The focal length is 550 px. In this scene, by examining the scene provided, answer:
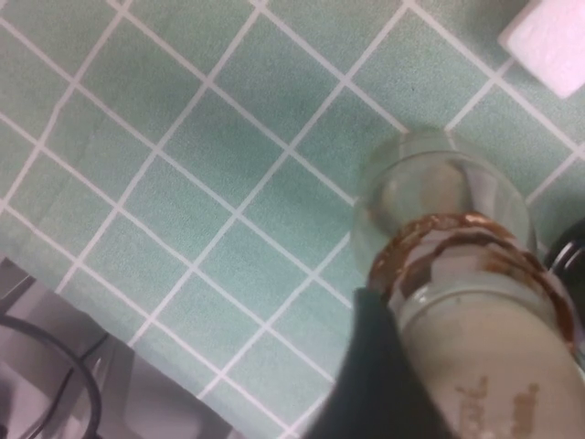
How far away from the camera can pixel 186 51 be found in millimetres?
276

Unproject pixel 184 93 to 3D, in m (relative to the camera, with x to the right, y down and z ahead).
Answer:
(-0.054, -0.070, 0.284)

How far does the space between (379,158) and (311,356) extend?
0.126m

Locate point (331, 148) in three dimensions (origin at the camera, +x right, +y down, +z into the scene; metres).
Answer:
(0.021, -0.042, 0.280)

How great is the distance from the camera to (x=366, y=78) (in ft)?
0.870

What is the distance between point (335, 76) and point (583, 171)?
0.125 metres

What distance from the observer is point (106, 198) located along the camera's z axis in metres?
0.313

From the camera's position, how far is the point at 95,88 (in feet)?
0.954

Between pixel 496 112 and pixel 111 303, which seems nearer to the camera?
pixel 496 112

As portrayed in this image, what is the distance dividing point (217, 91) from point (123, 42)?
5.2 centimetres

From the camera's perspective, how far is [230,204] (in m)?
0.301

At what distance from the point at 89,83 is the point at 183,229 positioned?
9.0 centimetres

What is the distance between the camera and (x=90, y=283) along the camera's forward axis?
335 mm

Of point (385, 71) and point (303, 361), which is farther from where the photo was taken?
point (303, 361)

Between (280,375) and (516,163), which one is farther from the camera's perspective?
(280,375)

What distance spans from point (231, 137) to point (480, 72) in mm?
124

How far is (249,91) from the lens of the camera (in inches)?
10.92

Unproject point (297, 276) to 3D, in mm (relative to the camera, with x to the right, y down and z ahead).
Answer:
(4, 25, 309)

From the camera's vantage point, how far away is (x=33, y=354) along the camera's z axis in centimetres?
54.9

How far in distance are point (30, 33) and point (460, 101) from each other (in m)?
0.218

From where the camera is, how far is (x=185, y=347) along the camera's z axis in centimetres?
34.0
